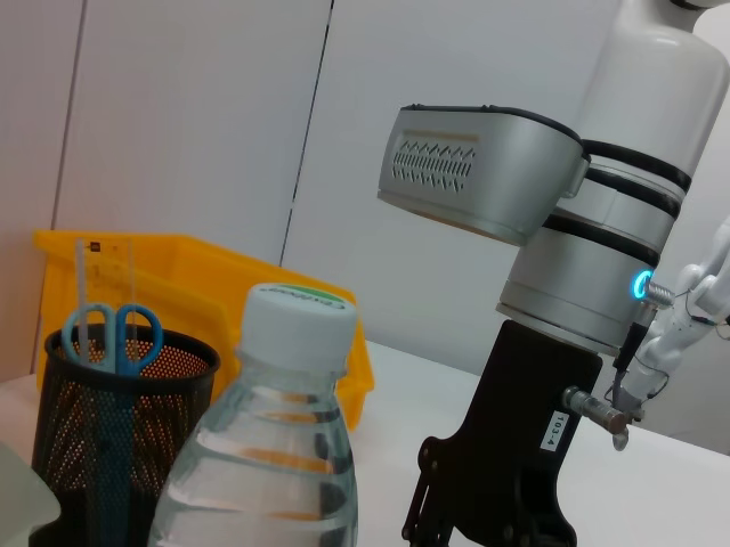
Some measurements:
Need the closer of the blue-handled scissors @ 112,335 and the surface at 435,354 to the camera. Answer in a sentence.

The nearer one is the blue-handled scissors @ 112,335.

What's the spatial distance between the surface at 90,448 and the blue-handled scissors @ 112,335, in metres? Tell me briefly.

Somewhere around 0.065 metres.

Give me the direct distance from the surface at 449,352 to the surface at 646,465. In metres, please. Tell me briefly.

Around 0.287 metres, point to point.

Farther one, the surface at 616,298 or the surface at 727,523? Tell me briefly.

the surface at 727,523

